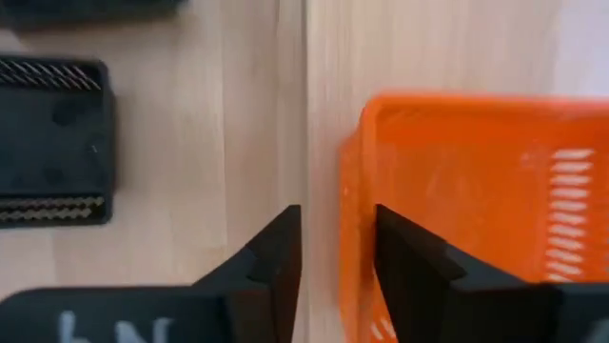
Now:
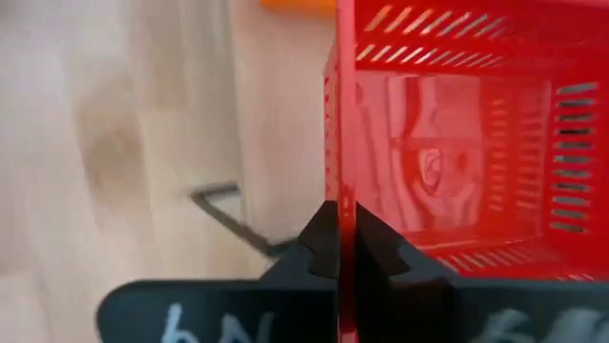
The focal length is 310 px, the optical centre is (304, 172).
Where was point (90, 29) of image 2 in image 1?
[191, 217]
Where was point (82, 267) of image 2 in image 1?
out of view
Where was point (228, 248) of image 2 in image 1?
out of view
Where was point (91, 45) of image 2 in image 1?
[190, 231]
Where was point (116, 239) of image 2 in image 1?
out of view
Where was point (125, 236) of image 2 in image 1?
out of view
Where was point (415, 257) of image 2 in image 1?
on the gripper
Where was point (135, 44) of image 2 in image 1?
[229, 225]
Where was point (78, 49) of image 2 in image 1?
[179, 236]
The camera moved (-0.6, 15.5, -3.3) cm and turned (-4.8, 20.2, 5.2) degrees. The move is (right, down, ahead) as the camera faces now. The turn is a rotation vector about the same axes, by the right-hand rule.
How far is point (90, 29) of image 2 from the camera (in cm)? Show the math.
In image 1: (191, 217)
Lens distortion: small
Without the rotation = (191, 217) rotated by (4.8, -20.2, -5.2) degrees = (49, 215)
Shift in y = 215 − 29 = 186 px
Pixels from centre = 215 − 172 = 43 px
Depth = (focal length × move down − pixels from centre × move ahead) ÷ shift = (310 × 15.5 − 43 × (-3.3)) ÷ 186 = (4805 − (-141.9)) ÷ 186 = 4946.9 ÷ 186 = 26.6 cm
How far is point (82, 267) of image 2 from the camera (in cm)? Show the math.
In image 1: out of view, so can't triangulate
Depth by eye ≈ 27.6 cm
